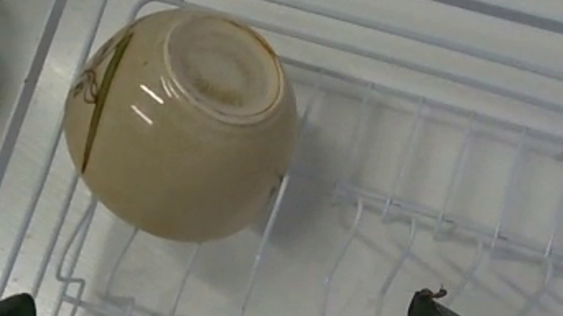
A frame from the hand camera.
From what you can see on screen, is the dish rack at x=542, y=168 up or down from the beige bowl at x=180, y=112? Answer in JSON.

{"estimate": "down"}

The dish rack at x=542, y=168 is fixed in place; which horizontal direction should the beige bowl at x=180, y=112 be shifted to reach it? Answer in JSON.

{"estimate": "right"}

Does 12cm of forward motion undershoot the dish rack at x=542, y=168, in terms of where the gripper's fingertips end up? Answer in JSON.

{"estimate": true}

